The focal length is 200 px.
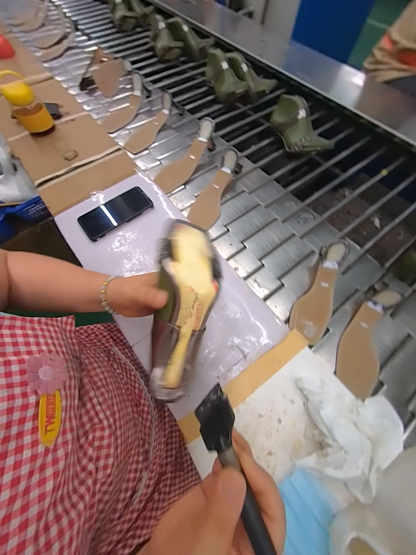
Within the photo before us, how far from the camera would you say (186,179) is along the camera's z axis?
1.882 feet

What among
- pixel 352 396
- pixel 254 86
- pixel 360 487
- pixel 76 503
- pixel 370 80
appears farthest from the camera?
pixel 370 80

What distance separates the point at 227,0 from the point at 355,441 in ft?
6.496

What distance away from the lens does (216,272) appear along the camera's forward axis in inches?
10.10

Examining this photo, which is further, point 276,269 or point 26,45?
point 26,45

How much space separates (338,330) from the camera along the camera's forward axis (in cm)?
43.3

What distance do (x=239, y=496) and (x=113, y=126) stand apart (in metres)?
0.901

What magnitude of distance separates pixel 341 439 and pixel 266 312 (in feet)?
0.650

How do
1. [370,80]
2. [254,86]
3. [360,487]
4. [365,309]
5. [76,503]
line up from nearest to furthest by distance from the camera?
[76,503], [360,487], [365,309], [254,86], [370,80]

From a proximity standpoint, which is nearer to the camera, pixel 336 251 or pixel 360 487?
pixel 360 487

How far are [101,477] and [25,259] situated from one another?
0.309 metres

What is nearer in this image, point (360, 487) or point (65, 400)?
point (65, 400)

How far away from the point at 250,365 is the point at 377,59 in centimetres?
128.9

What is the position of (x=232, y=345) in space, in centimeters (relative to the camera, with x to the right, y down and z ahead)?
(4.3, 11.9, 35.1)

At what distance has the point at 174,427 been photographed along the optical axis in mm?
432

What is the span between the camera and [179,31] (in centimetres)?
82.3

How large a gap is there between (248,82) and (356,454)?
3.220ft

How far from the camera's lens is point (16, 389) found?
0.169 metres

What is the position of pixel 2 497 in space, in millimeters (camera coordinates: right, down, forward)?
(-143, 153, 139)

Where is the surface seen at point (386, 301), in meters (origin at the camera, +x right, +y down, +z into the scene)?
(0.355, 0.047, 0.398)

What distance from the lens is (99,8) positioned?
109.7cm

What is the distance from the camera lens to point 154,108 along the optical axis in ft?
2.372

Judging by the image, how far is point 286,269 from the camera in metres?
0.474
